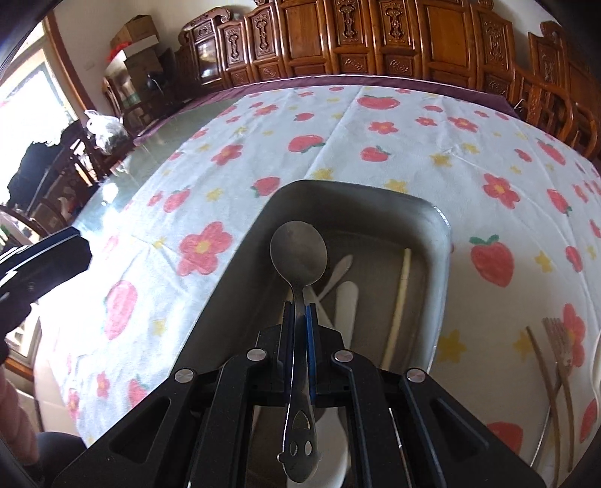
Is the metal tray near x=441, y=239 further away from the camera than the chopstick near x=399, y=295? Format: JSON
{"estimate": false}
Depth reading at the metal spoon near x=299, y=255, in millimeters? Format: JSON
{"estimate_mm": 153}
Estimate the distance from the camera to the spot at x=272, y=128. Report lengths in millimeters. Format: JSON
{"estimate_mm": 350}
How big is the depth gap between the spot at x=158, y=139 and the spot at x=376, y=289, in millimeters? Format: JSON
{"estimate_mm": 380}
